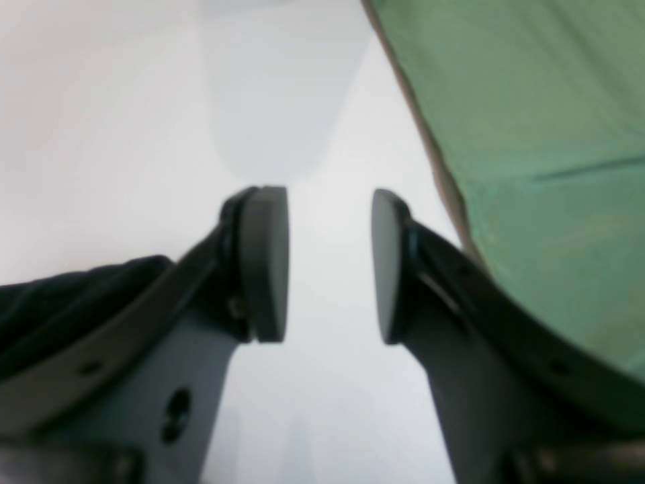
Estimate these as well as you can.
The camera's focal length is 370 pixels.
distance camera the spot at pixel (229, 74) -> 24.7 cm
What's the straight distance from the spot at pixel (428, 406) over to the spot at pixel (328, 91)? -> 20.3 cm
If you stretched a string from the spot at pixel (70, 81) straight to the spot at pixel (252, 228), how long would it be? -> 21.4 cm
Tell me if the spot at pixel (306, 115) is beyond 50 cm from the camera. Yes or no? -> no
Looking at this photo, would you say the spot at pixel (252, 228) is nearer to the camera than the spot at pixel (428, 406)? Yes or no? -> yes
